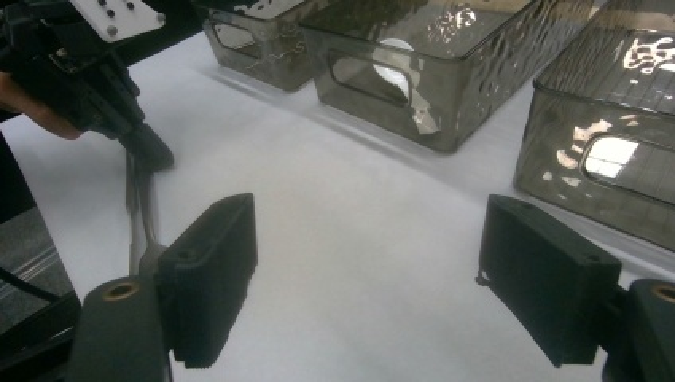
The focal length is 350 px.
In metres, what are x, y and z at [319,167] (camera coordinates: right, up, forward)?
(-0.014, 0.019, 0.277)

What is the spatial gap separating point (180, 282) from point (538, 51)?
331mm

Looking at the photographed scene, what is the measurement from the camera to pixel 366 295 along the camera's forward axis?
19.7 centimetres

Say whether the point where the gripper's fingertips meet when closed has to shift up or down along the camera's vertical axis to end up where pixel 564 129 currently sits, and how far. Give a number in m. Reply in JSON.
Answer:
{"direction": "up", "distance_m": 0.038}

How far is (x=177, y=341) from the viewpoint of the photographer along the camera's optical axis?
0.069 m

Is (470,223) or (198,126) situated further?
(198,126)

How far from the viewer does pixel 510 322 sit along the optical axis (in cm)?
17.4

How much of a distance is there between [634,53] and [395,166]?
0.250 meters

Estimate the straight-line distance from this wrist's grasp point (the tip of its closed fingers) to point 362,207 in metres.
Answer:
0.129

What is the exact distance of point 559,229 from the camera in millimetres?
77

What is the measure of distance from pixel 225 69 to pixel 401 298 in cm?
36.3

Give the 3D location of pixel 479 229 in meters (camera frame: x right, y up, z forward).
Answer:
(0.088, -0.024, 0.213)

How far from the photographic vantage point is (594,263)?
64mm

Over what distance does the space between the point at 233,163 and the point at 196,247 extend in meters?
0.239

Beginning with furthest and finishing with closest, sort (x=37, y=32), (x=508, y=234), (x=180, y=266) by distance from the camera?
(x=37, y=32)
(x=508, y=234)
(x=180, y=266)

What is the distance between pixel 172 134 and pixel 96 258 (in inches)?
5.65

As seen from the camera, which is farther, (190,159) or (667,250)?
(190,159)

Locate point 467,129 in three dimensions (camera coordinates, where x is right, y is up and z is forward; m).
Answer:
(0.096, 0.046, 0.256)

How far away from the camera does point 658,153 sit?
156 millimetres

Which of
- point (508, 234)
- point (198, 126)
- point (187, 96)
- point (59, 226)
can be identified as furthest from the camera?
point (187, 96)

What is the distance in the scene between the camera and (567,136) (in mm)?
179

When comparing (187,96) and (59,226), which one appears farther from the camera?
(187,96)

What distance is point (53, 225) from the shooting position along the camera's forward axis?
28.4 centimetres

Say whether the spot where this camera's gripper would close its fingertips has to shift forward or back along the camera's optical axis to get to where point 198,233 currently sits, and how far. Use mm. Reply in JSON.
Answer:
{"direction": "back", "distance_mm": 36}

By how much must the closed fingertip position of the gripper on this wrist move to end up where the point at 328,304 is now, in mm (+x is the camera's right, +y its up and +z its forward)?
(-14, -58, 84)

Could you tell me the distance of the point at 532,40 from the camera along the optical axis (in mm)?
270

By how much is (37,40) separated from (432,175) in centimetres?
27.8
